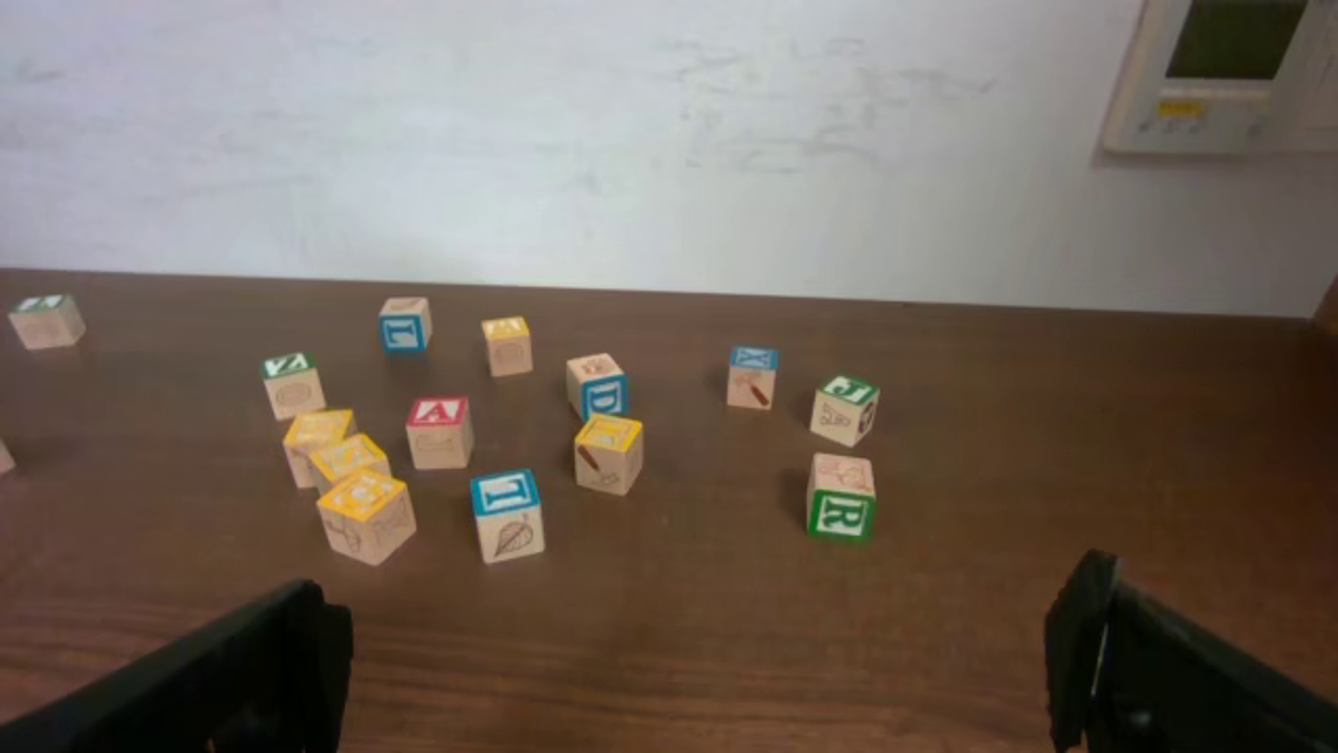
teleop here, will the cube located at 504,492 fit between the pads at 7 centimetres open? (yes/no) yes
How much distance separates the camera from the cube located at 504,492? 32.9 centimetres
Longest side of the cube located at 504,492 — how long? 4.2 centimetres
